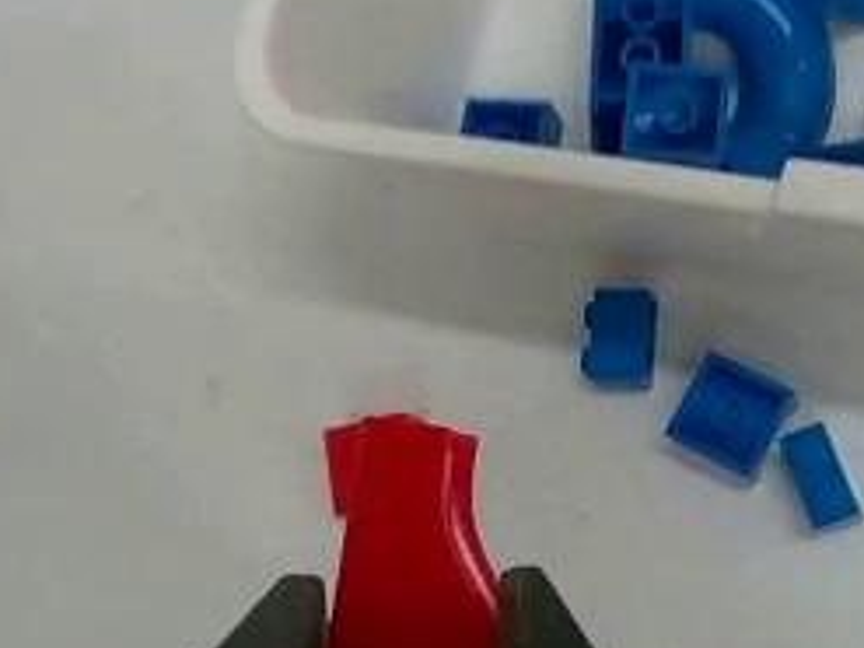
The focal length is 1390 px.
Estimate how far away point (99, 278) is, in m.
0.276
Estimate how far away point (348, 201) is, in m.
0.260
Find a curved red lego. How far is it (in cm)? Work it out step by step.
Pixel: (414, 558)
Endpoints: (337, 581), (498, 581)
Size in the image = 498 - 337 = 161 px
True size ≈ 1.6 cm
Distance = focal length · true size / size in the image = 1390 · 1.6 / 161 = 13.8 cm
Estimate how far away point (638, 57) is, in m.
0.225
